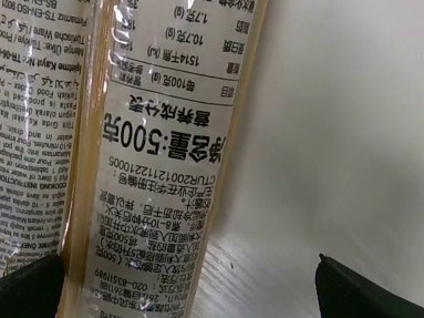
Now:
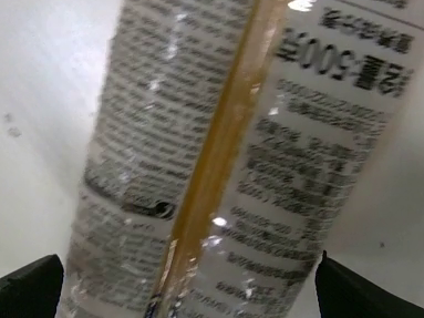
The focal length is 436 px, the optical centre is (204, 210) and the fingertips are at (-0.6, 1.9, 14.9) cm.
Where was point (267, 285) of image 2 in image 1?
out of view
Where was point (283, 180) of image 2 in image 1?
[129, 243]
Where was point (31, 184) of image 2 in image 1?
out of view
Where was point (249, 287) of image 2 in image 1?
out of view
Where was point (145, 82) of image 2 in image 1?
[1, 174]
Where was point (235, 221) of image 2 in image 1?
[99, 281]
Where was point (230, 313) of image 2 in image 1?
out of view
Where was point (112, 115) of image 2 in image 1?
out of view
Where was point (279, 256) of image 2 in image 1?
[144, 310]
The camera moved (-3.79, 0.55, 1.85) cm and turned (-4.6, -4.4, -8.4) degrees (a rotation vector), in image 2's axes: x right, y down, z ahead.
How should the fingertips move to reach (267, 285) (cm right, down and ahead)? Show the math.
Match in image 1: out of view, so can't triangulate
Depth ≈ 14.6 cm
Right of the camera = (x - centre x) × depth / focal length = (267 - 204) × 14.6 / 436 = 2.1 cm
Down from the camera = (y - centre y) × depth / focal length = (285 - 210) × 14.6 / 436 = 2.5 cm
Offset = (right, down, depth) - fingertips = (2.1, 2.5, 14.6) - (-0.6, 1.9, 14.9) = (2.7, 0.6, -0.3) cm
Between the fingers? maybe
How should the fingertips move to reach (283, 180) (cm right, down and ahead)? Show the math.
Match in image 1: (129, 243)
Lens distortion: small
With the camera's turn undone = (129, 243) rotated by (4.6, 4.4, 8.4) degrees = (162, 199)
Shift in x = 162 - 283 = -121 px
Pixels from centre = 162 - 204 = -42 px
Depth = (focal length × move right - pixels from centre × move ahead) / shift = (436 × (-3.79) - (-42) × 1.85) / (-121) = (-1652.44 - (-77.7)) / (-121) = -1574.74 / (-121) = 13.0 cm
Right of the camera = (x - centre x) × depth / focal length = (283 - 204) × 13.0 / 436 = 2.4 cm
Down from the camera = (y - centre y) × depth / focal length = (180 - 210) × 13.0 / 436 = -0.9 cm
Offset = (right, down, depth) - fingertips = (2.4, -0.9, 13.0) - (-0.6, 1.9, 14.9) = (3.0, -2.8, -1.9) cm
Between the fingers? no
